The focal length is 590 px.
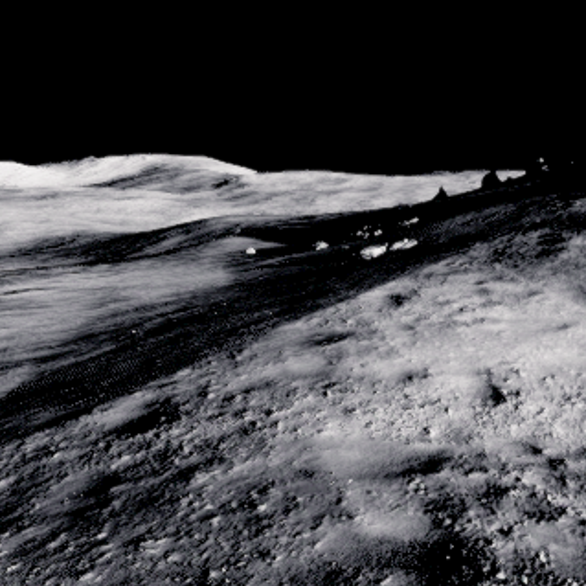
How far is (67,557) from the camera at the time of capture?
4.02m

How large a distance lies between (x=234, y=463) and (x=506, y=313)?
693 cm

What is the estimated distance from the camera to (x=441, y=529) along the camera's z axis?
12.7 feet

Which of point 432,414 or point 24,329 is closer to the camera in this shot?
point 432,414

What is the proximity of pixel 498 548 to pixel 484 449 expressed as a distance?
6.93 ft

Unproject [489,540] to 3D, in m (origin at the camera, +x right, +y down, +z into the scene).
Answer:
(1.33, 1.69, 3.71)

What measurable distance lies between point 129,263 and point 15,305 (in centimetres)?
1096

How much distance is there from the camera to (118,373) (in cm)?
880

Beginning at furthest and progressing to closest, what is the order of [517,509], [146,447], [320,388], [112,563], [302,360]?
[302,360], [320,388], [146,447], [517,509], [112,563]

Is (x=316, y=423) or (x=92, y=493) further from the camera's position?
(x=316, y=423)

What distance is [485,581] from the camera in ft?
10.5

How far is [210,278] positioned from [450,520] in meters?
18.2

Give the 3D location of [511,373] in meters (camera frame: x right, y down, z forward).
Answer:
(2.98, 1.12, 7.60)

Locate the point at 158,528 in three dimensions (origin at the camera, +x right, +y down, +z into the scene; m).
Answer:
(-0.94, 1.71, 4.27)

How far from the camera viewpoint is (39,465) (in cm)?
583

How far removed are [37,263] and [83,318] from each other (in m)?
62.8

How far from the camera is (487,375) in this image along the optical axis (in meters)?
7.48

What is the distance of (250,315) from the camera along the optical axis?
11888mm

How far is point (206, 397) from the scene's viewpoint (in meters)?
7.09

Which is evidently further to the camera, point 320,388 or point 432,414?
point 320,388

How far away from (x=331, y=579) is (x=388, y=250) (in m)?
17.9

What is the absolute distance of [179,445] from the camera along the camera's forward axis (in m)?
5.94

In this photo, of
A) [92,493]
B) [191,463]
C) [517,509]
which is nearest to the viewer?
[517,509]
